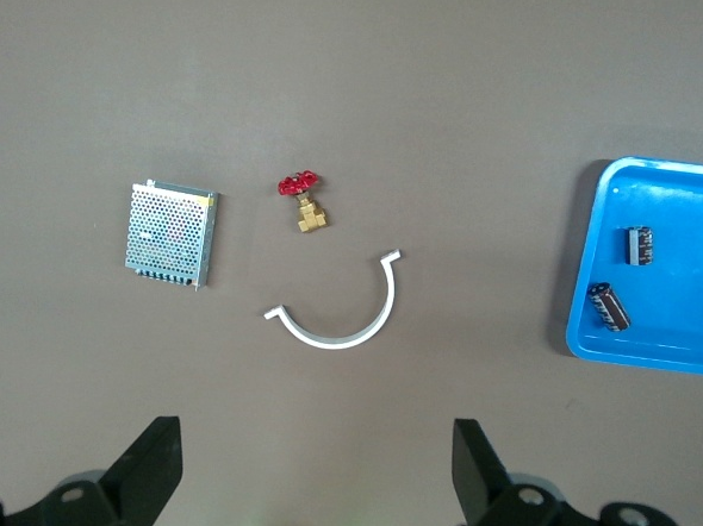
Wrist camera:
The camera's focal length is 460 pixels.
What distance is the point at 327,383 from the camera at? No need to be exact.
about 66 cm
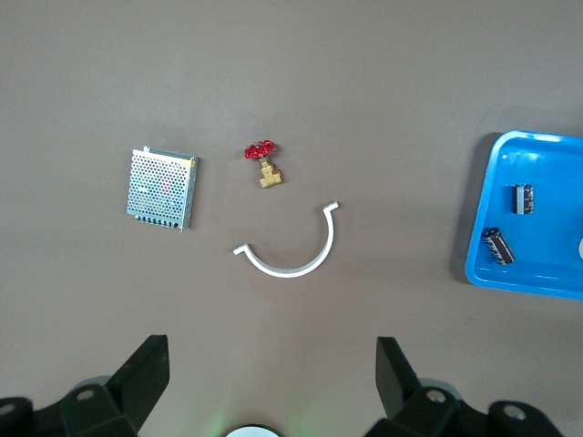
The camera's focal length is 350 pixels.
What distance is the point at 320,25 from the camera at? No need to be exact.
about 56 cm
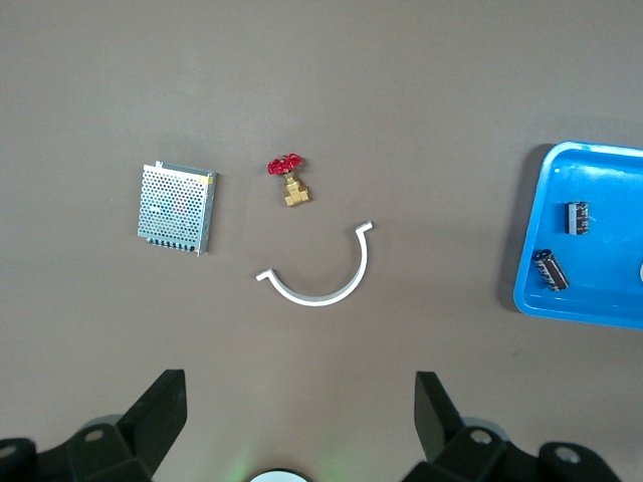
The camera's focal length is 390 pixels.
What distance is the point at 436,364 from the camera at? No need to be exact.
about 65 cm
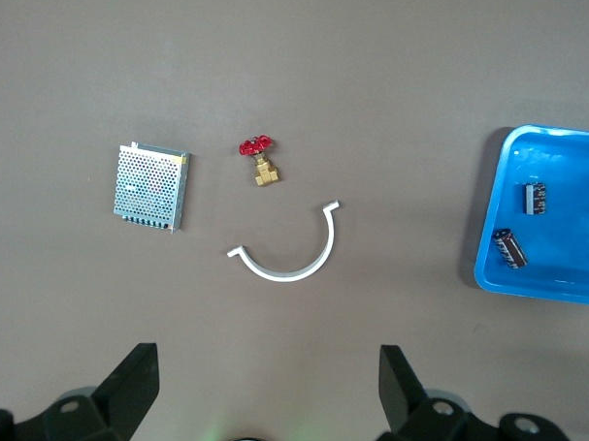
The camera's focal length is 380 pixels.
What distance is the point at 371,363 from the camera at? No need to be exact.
about 67 cm
